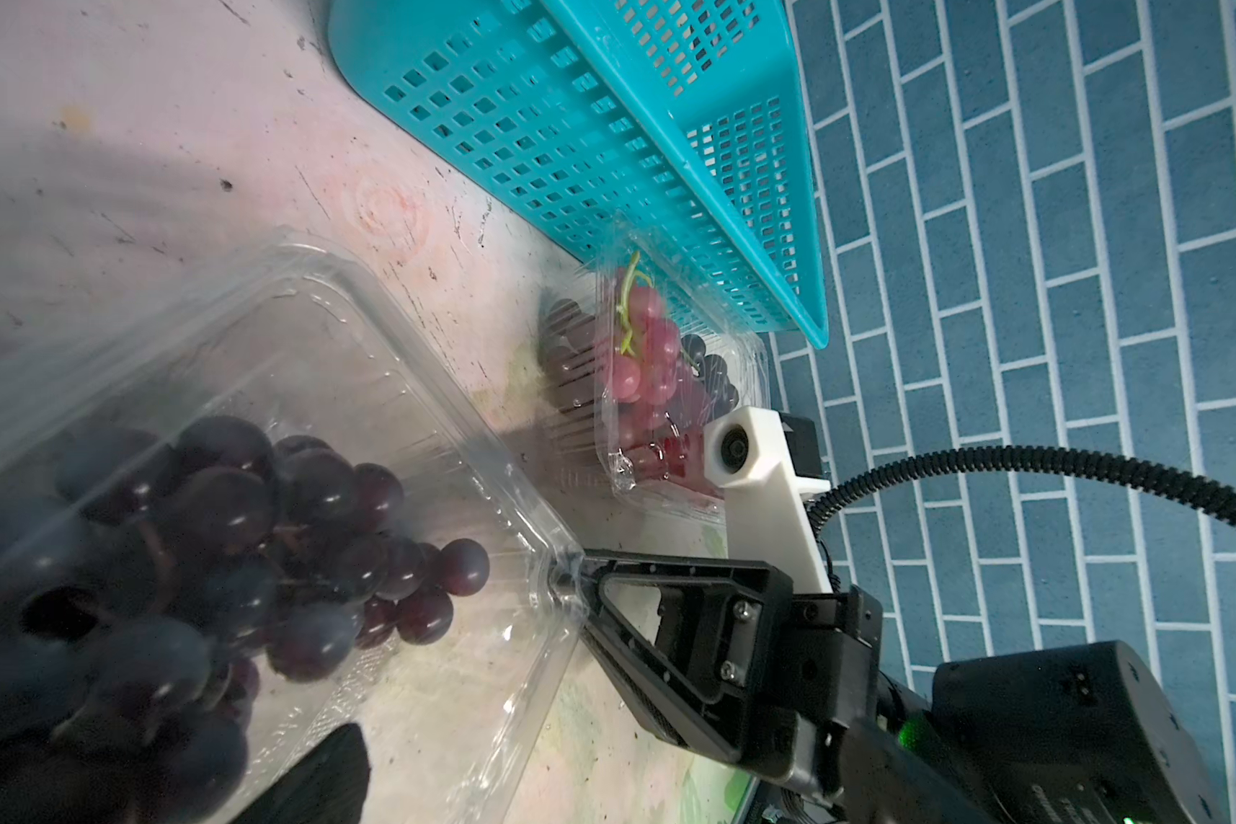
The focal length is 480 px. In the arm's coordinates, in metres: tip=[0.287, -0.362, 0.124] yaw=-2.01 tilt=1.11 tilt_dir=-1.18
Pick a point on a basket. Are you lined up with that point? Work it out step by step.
Basket: pixel (626, 93)
Going straight down, the gripper lands at: (333, 671)
Error right in the picture ≈ 0.017 m
Error up in the picture ≈ 0.165 m
Picture right, in the arm's axes = (cos(yaw), sin(yaw)) = (cos(-2.01), sin(-2.01)) = (-0.425, -0.905)
Picture up, in the arm's axes = (-sin(yaw), cos(yaw)) = (0.905, -0.425)
Move = error right × picture right + error up × picture up = 0.017 × (-0.425, -0.905) + 0.165 × (0.905, -0.425) = (0.142, -0.086) m
New position = tip + move = (0.287, -0.362) + (0.142, -0.086) = (0.429, -0.448) m
Distance to move = √(0.142² + (-0.086)²) = 0.166 m
Lined up (within 0.02 m)? 0.166 ≥ 0.02, so no
